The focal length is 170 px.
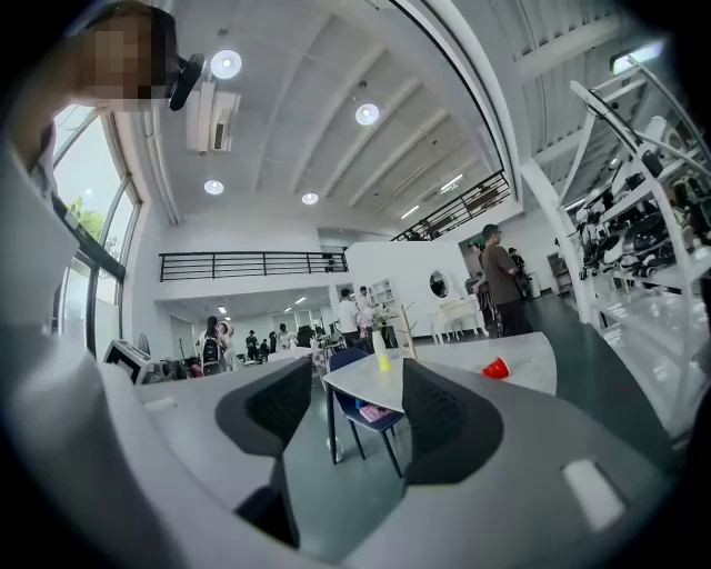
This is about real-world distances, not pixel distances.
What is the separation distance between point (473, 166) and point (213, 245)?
9897 mm

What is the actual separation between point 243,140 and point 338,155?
117.46 inches

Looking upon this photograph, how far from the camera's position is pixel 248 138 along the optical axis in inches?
128.34

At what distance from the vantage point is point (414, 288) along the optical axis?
4.20 meters

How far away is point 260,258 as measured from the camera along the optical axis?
4856 millimetres

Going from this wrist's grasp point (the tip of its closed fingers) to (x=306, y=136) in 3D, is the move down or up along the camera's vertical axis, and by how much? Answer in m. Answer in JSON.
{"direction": "up", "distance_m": 4.173}

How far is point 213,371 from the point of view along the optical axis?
170.4 cm

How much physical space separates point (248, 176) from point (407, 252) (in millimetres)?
5577

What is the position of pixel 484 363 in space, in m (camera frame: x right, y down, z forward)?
(0.534, 0.357, 0.549)

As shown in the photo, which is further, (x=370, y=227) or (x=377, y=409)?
(x=370, y=227)

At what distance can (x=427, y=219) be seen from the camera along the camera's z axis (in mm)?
5456

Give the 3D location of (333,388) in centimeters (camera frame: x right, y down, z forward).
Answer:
(-13.1, 66.2, 89.6)

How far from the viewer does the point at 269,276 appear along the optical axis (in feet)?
15.63

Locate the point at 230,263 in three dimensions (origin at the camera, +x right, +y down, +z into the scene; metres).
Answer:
(-3.715, -0.413, 4.307)

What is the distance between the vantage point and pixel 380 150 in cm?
499.4

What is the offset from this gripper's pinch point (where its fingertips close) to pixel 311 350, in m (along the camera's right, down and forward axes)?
(-0.603, 0.953, 2.068)

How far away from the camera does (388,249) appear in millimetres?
4888

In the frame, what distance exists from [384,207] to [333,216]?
2640 mm

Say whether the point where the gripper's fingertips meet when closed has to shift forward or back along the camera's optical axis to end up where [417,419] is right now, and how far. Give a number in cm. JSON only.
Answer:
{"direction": "back", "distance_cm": 3.7}

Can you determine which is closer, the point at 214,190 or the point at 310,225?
the point at 214,190

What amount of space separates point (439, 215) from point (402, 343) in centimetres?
441.8

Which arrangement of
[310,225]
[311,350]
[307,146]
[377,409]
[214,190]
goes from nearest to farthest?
[377,409], [311,350], [214,190], [307,146], [310,225]

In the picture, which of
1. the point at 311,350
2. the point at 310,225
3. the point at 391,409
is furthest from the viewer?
the point at 310,225

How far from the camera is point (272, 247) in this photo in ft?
16.91

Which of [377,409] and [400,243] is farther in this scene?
[400,243]

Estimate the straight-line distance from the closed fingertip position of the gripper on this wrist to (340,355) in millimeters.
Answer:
1288

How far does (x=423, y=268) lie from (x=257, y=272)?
4755 mm
